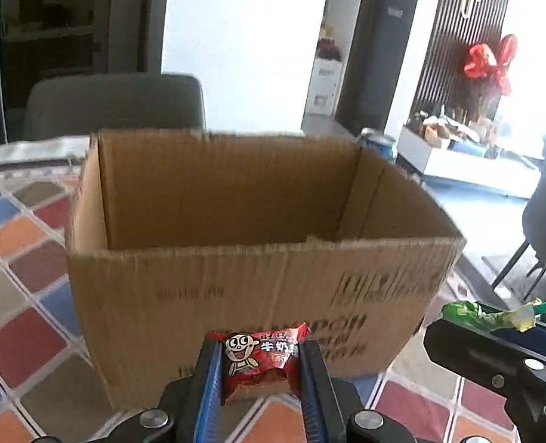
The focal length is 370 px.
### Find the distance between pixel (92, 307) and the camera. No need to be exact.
156 millimetres

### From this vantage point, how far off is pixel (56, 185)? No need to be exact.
468 millimetres

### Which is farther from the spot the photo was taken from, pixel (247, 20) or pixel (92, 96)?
Pixel (247, 20)

